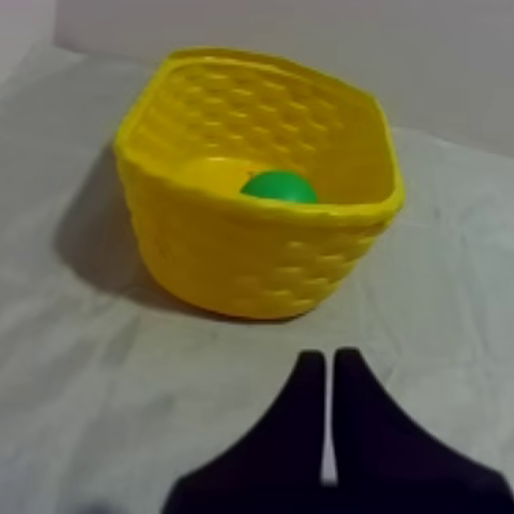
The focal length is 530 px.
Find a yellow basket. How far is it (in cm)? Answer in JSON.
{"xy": [237, 115], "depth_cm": 49.1}
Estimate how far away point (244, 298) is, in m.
0.35
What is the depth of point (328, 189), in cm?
48.3
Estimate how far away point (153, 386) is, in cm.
31.1
